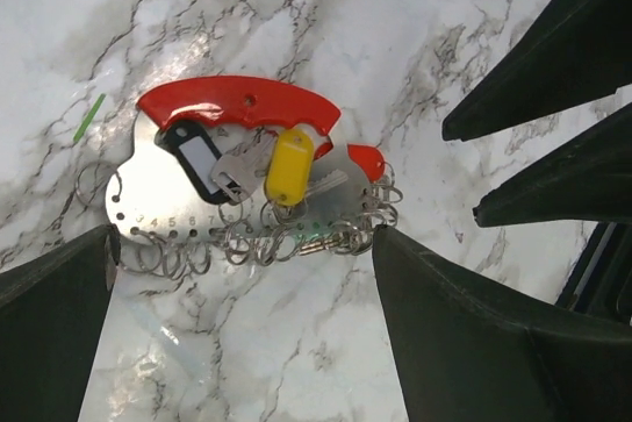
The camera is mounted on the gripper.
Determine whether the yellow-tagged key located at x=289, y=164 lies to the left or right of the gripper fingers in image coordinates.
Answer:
right
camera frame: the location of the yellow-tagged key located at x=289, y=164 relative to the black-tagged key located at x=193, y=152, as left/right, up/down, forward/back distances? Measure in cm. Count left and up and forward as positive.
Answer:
-5.1, -0.5, +1.6
